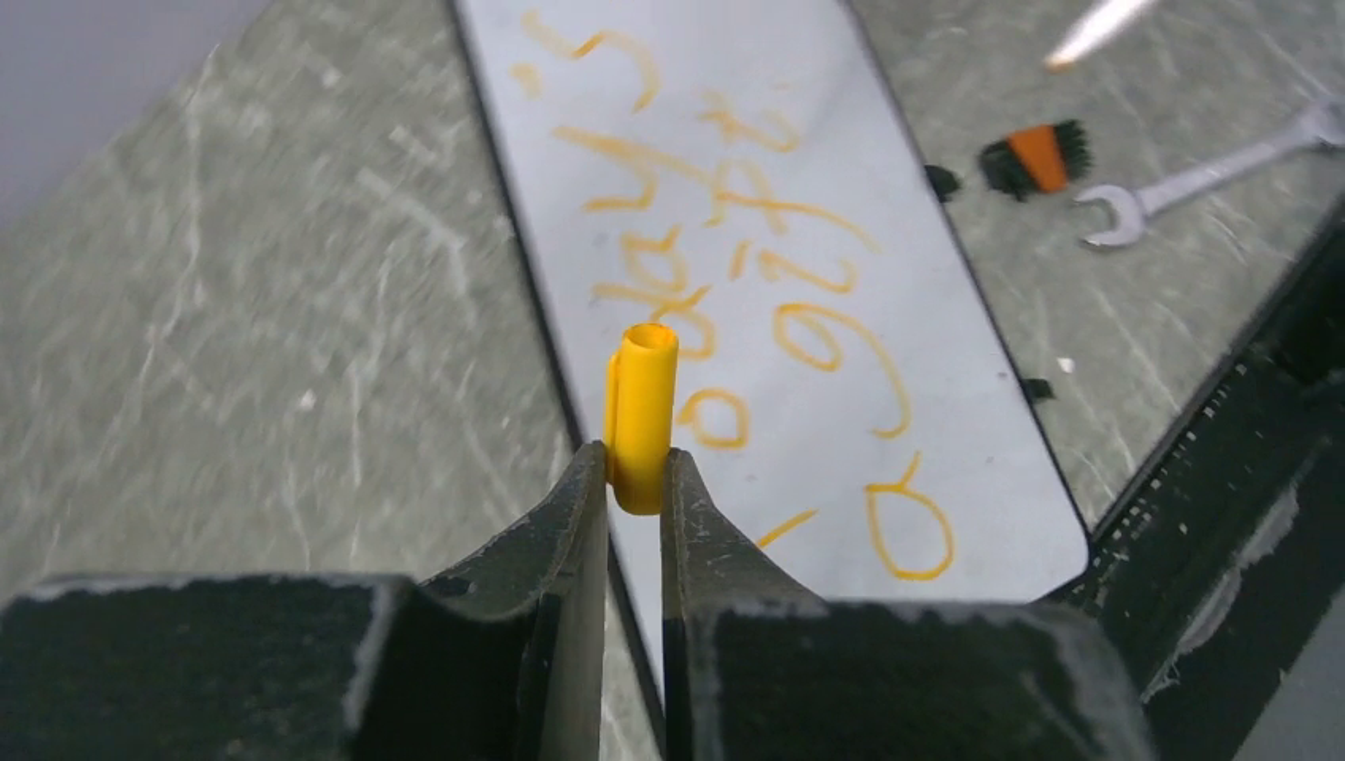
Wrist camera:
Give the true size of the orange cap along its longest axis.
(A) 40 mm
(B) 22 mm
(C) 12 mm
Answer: (A) 40 mm
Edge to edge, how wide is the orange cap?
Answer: 13 mm
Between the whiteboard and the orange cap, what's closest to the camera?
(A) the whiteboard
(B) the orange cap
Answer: (B) the orange cap
